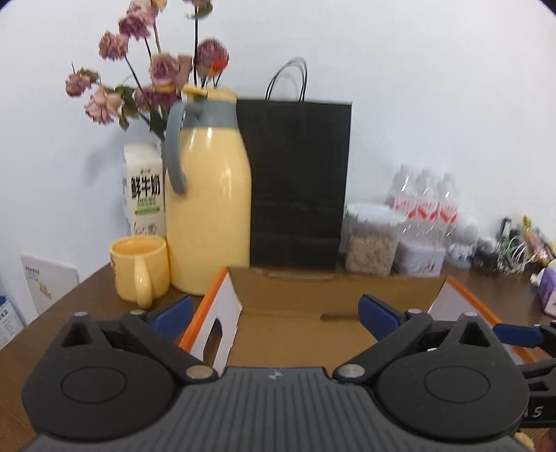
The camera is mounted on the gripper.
Checking: how far is the surface at x=170, y=268 from my camera right now?
A. 241 millimetres
B. 149 millimetres
C. 391 millimetres
D. 92 millimetres
-> C
closer to camera: the surface at x=246, y=209 or the surface at x=102, y=190?
A. the surface at x=246, y=209
B. the surface at x=102, y=190
-> A
Determine whether the surface at x=207, y=94 or the surface at x=355, y=258 is closer to the camera.
A. the surface at x=207, y=94
B. the surface at x=355, y=258
-> A
The surface at x=467, y=189: less than 300 millimetres from camera?
A. Yes
B. No
-> B
how far away is the surface at x=246, y=209 from the surface at x=355, y=258
A. 115 millimetres
B. 55 millimetres
C. 240 millimetres
-> C
What is the Euclidean distance between the surface at x=207, y=94 and the surface at x=467, y=189?
A. 325 millimetres
B. 663 millimetres
C. 159 millimetres
D. 78 millimetres
-> B
From the viewpoint of this shot, is the surface at x=434, y=266 under 680 millimetres away?
A. No
B. Yes
-> B
